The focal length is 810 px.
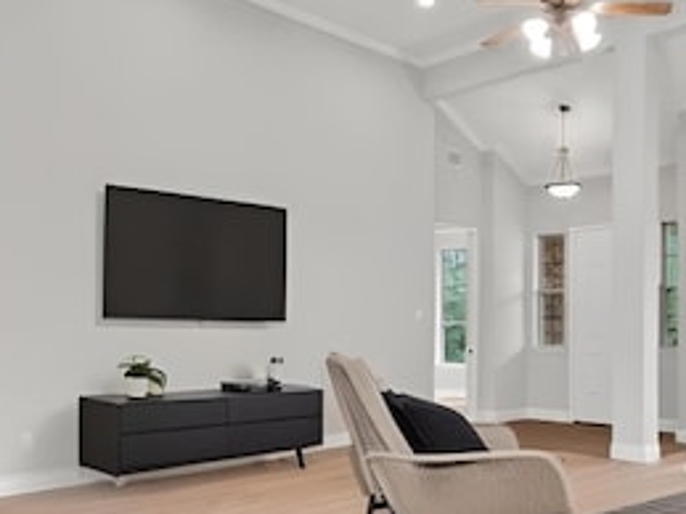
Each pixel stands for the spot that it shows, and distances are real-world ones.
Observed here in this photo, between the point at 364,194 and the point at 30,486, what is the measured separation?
3794mm

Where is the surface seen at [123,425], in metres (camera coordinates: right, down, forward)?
(-1.38, 1.07, 5.02)

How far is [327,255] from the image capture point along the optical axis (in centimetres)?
705

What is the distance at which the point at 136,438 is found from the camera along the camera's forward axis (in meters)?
5.07

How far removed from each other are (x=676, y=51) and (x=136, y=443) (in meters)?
5.40

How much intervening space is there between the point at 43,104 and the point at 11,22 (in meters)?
0.52

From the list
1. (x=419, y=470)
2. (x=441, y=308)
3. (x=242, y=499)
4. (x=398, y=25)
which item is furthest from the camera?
(x=441, y=308)

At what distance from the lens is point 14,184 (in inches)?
204

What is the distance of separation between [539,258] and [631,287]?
10.6 ft

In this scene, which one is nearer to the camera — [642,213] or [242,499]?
[242,499]

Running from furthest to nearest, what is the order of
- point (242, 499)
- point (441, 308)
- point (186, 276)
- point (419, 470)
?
1. point (441, 308)
2. point (186, 276)
3. point (242, 499)
4. point (419, 470)

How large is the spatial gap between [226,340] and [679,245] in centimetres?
452

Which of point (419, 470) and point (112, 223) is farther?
point (112, 223)

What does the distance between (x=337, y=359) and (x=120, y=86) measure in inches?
126

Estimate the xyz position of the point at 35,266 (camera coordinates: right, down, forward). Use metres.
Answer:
(-1.98, 0.07, 5.25)

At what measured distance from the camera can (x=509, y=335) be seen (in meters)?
9.30

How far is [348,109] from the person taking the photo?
24.2 ft

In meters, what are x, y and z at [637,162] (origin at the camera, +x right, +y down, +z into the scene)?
(2.31, -0.72, 6.42)

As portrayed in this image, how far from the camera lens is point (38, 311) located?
5243mm

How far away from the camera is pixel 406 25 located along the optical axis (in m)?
7.27

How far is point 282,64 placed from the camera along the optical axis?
22.5 feet

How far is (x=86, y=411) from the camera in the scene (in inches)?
209

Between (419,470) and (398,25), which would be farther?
(398,25)
